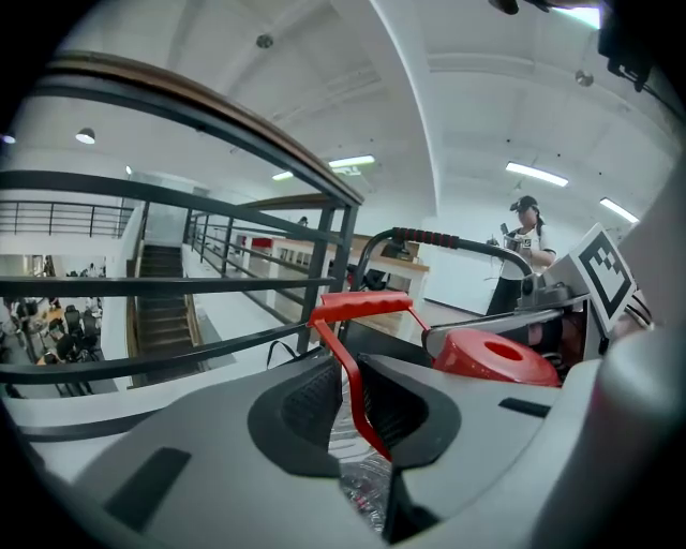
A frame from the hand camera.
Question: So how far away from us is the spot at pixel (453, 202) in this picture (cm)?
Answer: 335.6 cm

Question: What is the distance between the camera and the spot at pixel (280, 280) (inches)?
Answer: 18.6 in

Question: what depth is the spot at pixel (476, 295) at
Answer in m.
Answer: 3.278 m

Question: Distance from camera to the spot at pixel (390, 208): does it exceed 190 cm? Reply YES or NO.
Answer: YES

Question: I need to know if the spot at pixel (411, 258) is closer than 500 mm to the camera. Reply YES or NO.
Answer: NO

